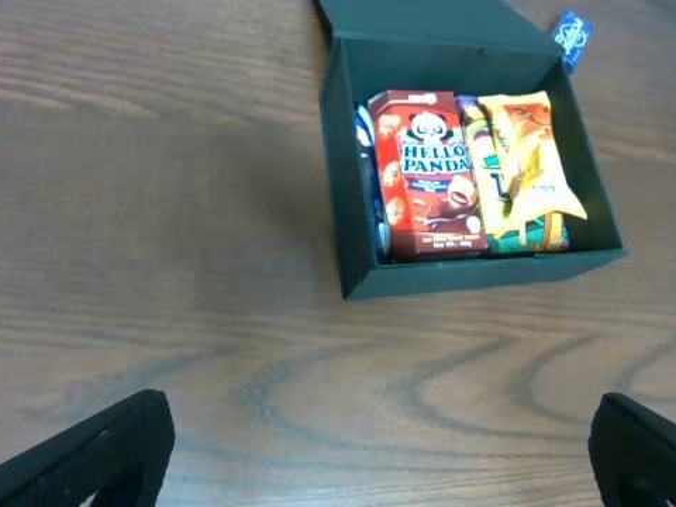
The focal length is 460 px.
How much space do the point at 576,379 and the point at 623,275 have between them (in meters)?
0.12

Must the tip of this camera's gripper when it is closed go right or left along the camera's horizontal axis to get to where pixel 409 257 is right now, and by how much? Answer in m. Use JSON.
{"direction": "right", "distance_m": 0.045}

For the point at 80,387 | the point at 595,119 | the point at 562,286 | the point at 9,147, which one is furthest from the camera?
the point at 595,119

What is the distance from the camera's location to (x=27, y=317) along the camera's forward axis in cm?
31.2

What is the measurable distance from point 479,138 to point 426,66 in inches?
2.91

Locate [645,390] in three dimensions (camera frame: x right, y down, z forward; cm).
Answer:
(26.7, 12.0, 37.2)

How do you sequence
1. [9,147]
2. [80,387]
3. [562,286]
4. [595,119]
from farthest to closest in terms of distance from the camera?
[595,119] > [562,286] > [9,147] > [80,387]

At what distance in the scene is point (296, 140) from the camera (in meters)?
0.39

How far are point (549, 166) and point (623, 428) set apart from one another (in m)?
0.31

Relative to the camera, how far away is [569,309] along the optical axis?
1.261 ft

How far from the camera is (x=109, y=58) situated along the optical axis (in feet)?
1.26

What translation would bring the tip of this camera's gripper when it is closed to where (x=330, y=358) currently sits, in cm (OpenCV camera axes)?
(-1.3, 4.3, 24.1)

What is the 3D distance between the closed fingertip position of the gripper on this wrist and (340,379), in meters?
0.24

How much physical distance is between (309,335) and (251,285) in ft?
0.19

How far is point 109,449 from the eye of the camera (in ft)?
0.26

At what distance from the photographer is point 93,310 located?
0.32 metres

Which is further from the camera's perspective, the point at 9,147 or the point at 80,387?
the point at 9,147

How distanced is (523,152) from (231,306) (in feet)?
0.83

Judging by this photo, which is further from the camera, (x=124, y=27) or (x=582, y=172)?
(x=124, y=27)

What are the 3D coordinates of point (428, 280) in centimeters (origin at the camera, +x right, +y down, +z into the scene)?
(6.6, 2.0, 32.5)

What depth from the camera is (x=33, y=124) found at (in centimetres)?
35.5

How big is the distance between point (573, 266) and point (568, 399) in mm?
112

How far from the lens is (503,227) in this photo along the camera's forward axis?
356 mm

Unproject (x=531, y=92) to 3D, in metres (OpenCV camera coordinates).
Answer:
(0.180, -0.150, 0.409)

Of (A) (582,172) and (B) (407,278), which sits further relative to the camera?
(A) (582,172)

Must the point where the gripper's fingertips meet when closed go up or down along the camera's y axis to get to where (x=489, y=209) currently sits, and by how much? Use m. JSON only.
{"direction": "up", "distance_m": 0.070}

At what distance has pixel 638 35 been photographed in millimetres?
524
